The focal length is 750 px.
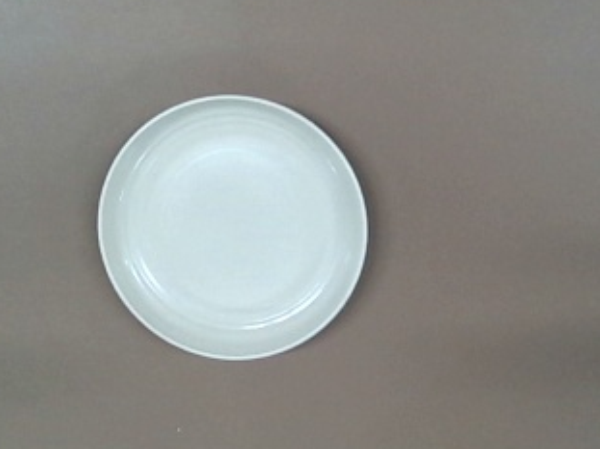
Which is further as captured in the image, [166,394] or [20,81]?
[166,394]

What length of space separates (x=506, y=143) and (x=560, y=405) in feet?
0.70

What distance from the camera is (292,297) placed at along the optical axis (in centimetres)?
57.3

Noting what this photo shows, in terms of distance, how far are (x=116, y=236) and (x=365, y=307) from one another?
0.20m

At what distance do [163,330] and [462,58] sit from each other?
0.30 m

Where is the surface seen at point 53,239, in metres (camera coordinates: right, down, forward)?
(-0.192, 0.012, 0.586)

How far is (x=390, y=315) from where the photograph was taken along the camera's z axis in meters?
0.58

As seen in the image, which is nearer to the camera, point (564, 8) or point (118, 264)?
point (564, 8)

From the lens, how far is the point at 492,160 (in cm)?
55.0

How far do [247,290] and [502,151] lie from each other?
21.8cm

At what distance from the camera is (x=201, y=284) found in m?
0.58

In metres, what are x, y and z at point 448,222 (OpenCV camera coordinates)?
(0.112, -0.001, 0.561)

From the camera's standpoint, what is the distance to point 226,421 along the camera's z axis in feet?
1.98

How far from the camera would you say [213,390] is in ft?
1.97

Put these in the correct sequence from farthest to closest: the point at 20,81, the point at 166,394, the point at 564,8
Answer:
the point at 166,394 → the point at 20,81 → the point at 564,8

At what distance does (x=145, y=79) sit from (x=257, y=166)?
10.5 centimetres

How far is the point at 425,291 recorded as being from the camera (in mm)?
572

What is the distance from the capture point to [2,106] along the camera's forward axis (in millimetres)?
568

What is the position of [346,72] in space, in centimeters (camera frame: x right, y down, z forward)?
(3.4, -11.1, 54.5)

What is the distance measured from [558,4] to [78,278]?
41.5cm

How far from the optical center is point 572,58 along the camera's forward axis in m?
0.53

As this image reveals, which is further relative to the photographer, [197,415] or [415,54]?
[197,415]

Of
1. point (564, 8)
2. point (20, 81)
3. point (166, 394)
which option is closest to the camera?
point (564, 8)
